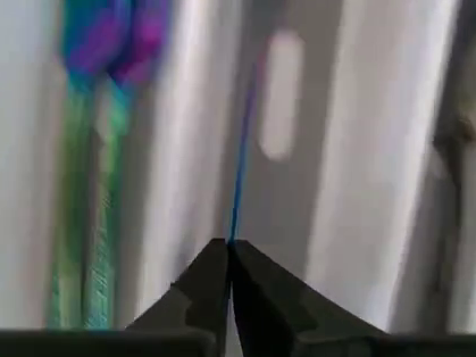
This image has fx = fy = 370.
Q1. gripper axis vs the thin iridescent utensil at (240, 162): inside 0.4 inches?
A1. No

Q2. If the gripper moves 0.4 inches in the direction it points, is it still short of the thin iridescent utensil at (240, 162), or not?
A2. Yes

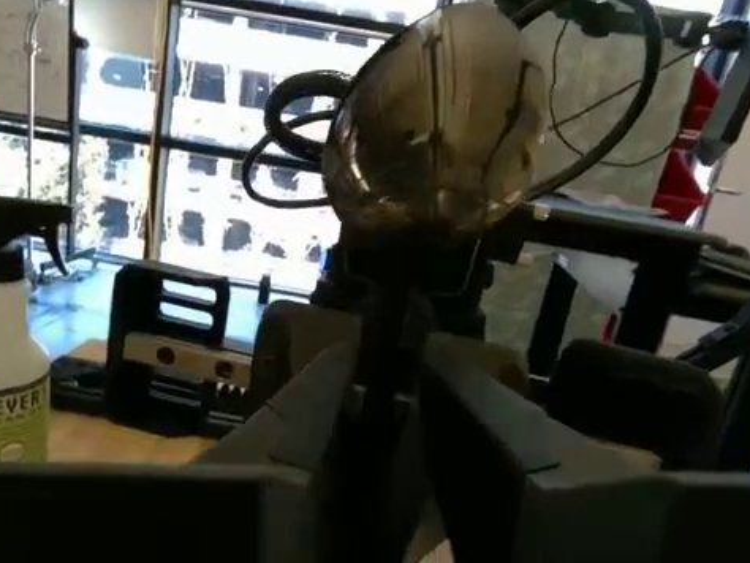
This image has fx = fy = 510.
Q3. gripper axis vs the dark spoon at (437, 111): inside 1 inch?
A3. No

